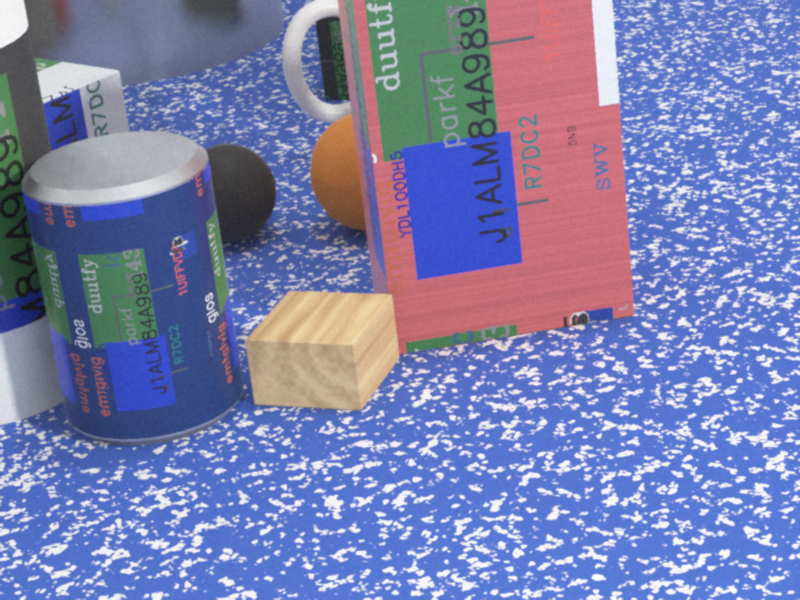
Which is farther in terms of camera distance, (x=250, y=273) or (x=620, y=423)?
(x=250, y=273)

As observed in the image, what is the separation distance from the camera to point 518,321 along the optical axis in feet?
2.924

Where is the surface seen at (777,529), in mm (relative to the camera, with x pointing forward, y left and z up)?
(725, -131, -80)

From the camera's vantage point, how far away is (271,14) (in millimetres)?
1346

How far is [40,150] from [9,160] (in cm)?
2.0

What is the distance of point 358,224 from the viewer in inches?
39.65

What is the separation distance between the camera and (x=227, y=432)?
2.756ft

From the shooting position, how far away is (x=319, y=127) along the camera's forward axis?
3.869 ft

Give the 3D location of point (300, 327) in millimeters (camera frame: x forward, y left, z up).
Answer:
(852, 41, -11)

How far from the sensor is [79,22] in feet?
4.202

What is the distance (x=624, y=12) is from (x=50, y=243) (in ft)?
1.983

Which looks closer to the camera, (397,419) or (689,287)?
(397,419)

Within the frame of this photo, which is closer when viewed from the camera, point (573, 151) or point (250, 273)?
point (573, 151)

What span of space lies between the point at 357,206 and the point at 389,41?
0.568 feet

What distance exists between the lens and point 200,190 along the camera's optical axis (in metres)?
0.815

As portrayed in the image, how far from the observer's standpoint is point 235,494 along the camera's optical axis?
791mm

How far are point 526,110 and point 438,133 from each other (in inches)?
1.47
